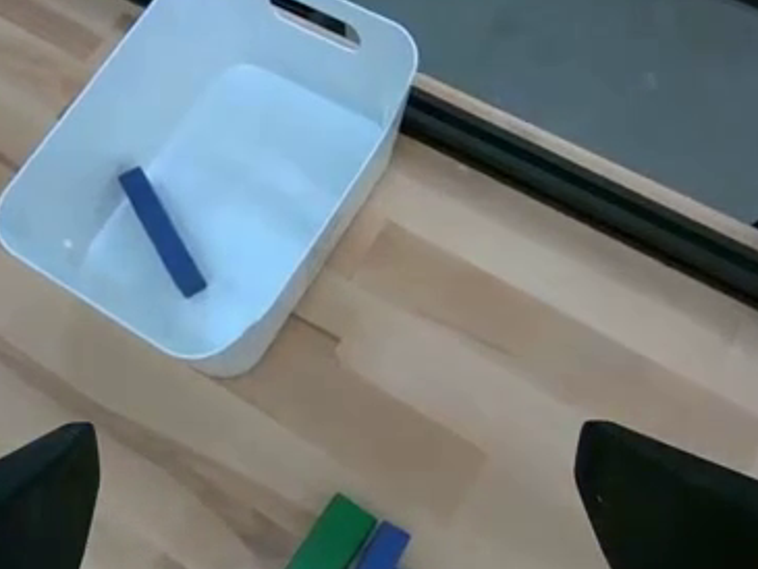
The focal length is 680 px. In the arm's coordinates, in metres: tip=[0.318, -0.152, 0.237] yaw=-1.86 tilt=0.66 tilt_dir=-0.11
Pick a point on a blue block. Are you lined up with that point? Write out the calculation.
Blue block: at (383, 553)
Where the gripper would land if it went straight down: (376, 516)
Gap right in the image ≈ 0.002 m
Gap up in the image ≈ -0.017 m
Image right, in the arm's axes = (cos(yaw), sin(yaw)) = (cos(-1.86), sin(-1.86)) = (-0.285, -0.958)
Image up, in the arm's axes = (-sin(yaw), cos(yaw)) = (0.958, -0.285)
Move = gap right * image right + gap up * image up = 0.002 * (-0.285, -0.958) + (-0.017) * (0.958, -0.285) = (-0.017, 0.003) m
New position = tip + move = (0.318, -0.152) + (-0.017, 0.003) = (0.301, -0.149) m
Length of the move = sqrt((-0.017)^2 + 0.003^2) = 0.017 m
Lined up (within 0.02 m)? 0.017 < 0.02, so yes
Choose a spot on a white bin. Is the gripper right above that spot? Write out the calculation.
White bin: at (231, 100)
Where the gripper would land if it went straight down: (376, 516)
Gap right in the image ≈ -0.081 m
Gap up in the image ≈ 0.246 m
Image right, in the arm's axes = (cos(yaw), sin(yaw)) = (cos(-1.86), sin(-1.86)) = (-0.285, -0.958)
Image up, in the arm's axes = (-sin(yaw), cos(yaw)) = (0.958, -0.285)
Move = gap right * image right + gap up * image up = -0.081 * (-0.285, -0.958) + 0.246 * (0.958, -0.285) = (0.259, 0.007) m
New position = tip + move = (0.318, -0.152) + (0.259, 0.007) = (0.577, -0.145) m
Length of the move = sqrt(0.259^2 + 0.007^2) = 0.259 m
Lined up (within 0.02 m)? 0.259 >= 0.02, so no
